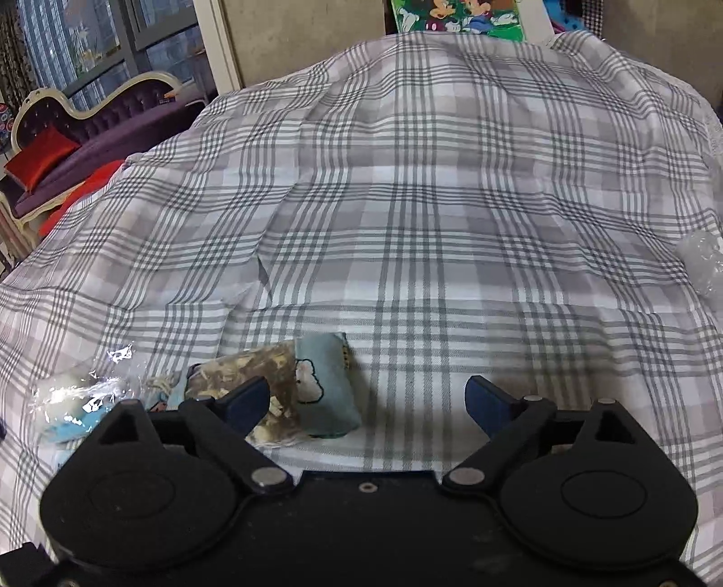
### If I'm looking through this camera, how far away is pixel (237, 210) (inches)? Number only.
13.5

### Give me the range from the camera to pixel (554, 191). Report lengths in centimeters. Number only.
33.8

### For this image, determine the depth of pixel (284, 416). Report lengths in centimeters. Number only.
15.5

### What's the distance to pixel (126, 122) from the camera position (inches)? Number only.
44.3

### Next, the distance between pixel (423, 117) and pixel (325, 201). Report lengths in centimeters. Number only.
14.8

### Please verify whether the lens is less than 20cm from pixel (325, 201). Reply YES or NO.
NO

